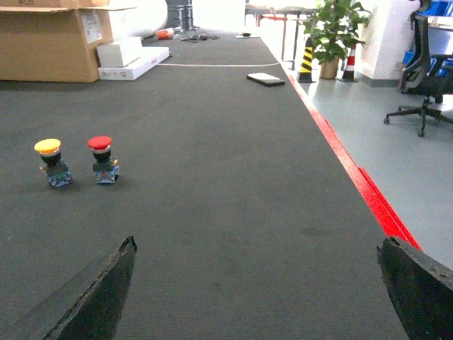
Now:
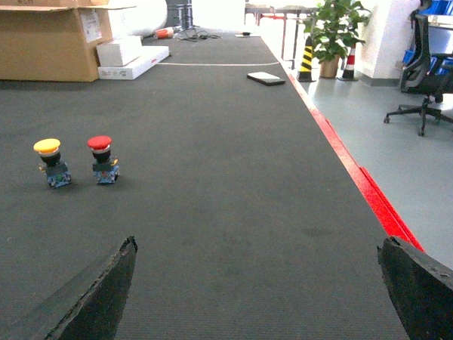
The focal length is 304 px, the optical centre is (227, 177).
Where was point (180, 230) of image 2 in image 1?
[179, 229]
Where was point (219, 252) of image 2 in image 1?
[218, 252]
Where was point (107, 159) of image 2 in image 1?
[107, 159]
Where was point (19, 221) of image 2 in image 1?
[19, 220]
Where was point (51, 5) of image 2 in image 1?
[52, 6]
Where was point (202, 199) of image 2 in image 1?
[202, 199]
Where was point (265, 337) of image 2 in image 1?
[264, 335]
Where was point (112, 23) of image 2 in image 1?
[113, 23]
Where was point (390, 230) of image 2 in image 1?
[389, 230]
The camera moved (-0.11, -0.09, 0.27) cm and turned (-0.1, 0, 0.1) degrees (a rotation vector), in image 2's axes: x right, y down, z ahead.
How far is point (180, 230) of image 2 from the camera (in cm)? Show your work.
In image 1: (179, 229)
Lens distortion: small
Corrected for the turn = (179, 229) rotated by (0.1, 0, -0.1) degrees = (179, 229)
Shift in x = 179 - 180 = -1 px, too small to triangulate
Estimated depth ≈ 42.6 cm
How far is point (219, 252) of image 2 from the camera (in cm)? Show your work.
In image 1: (218, 252)
Lens distortion: small
Corrected for the turn = (218, 252) rotated by (0.1, 0, -0.1) degrees = (218, 251)
Shift in x = 218 - 219 = -1 px, too small to triangulate
Estimated depth ≈ 39.0 cm
